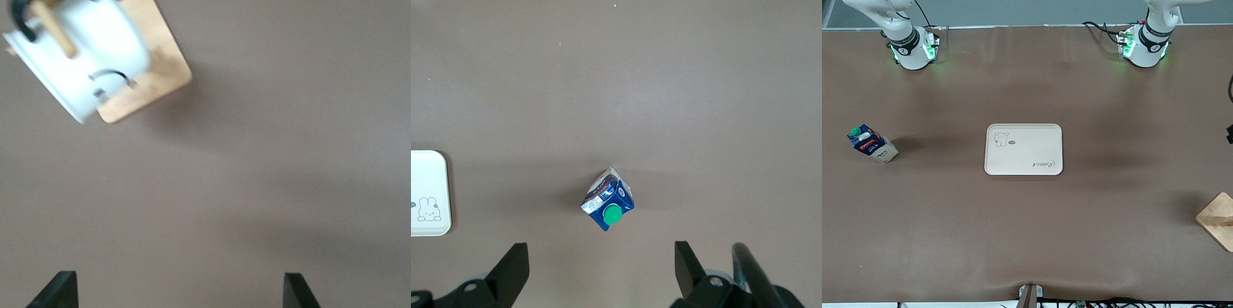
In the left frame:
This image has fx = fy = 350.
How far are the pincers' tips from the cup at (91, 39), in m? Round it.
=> 0.21 m
